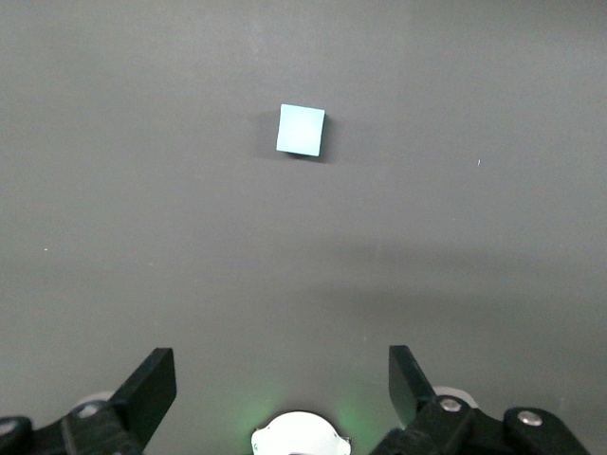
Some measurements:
A grasp on the light blue block requires a jaw opening of about 2.2 inches.
From where the picture was taken, the light blue block is about 19.5 inches away.
